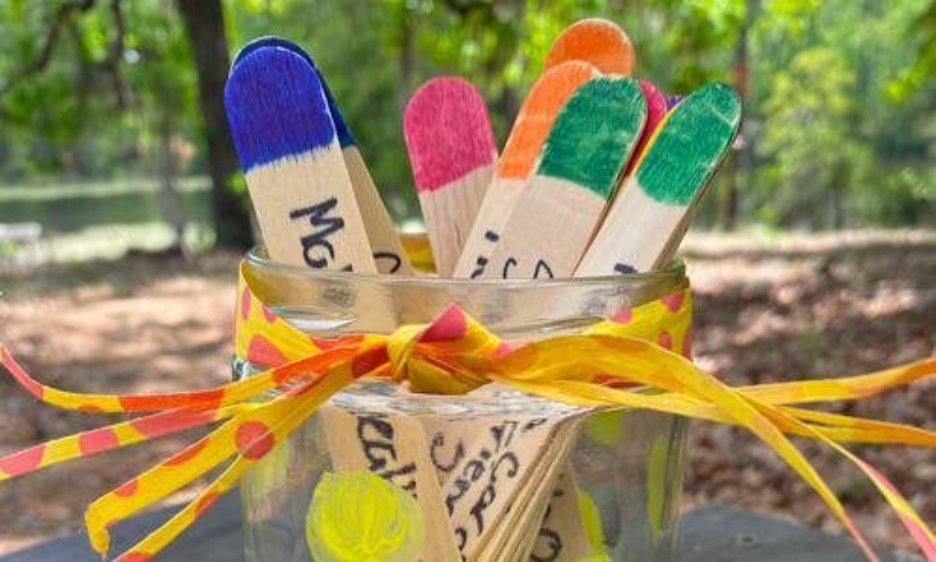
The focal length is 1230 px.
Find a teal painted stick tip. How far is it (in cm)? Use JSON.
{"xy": [594, 133], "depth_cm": 22.0}
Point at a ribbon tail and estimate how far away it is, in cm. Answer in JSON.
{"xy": [216, 452], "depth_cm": 21.0}
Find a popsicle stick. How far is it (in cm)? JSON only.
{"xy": [356, 173], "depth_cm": 23.7}
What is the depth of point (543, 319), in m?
0.207
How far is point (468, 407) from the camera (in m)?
0.211
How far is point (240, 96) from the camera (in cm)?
21.8
